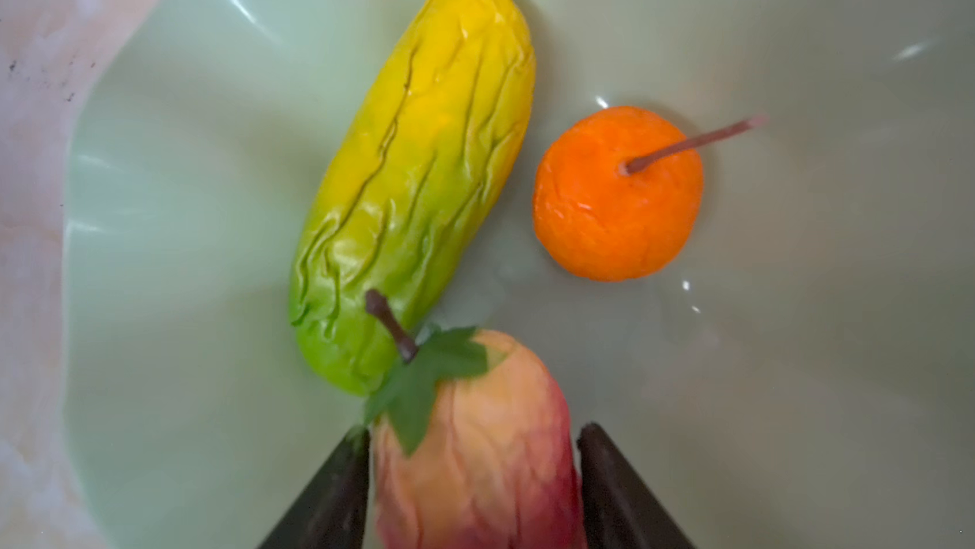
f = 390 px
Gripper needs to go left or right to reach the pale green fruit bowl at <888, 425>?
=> right
